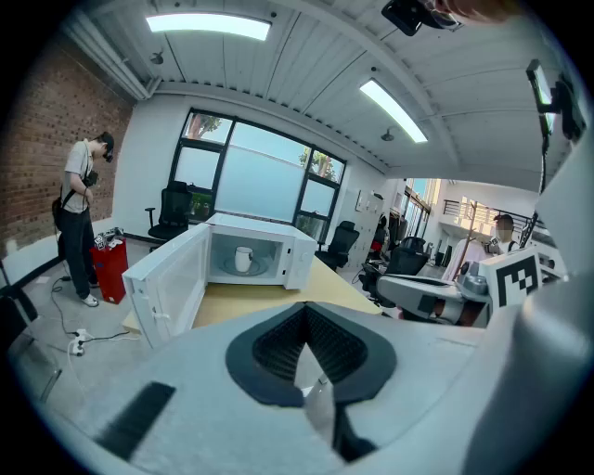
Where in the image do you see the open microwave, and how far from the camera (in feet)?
(278, 244), 2.0 ft
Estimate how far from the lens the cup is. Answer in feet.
1.8 ft.
